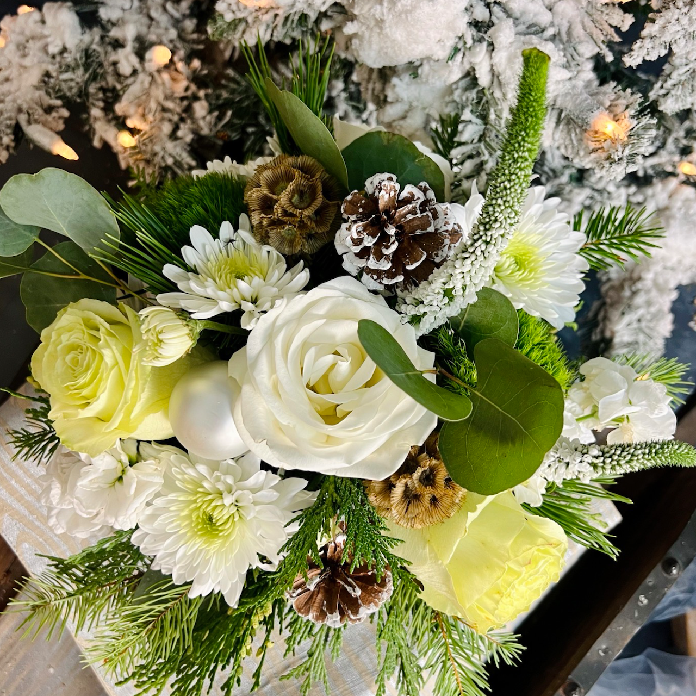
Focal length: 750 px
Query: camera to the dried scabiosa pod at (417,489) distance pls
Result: 13.0 inches
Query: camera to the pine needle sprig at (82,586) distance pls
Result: 15.4 inches
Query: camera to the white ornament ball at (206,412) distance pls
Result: 12.5 inches
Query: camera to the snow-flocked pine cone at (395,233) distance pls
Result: 12.0 inches
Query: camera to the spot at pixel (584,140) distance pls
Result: 17.4 inches
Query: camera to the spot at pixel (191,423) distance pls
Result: 12.6 inches
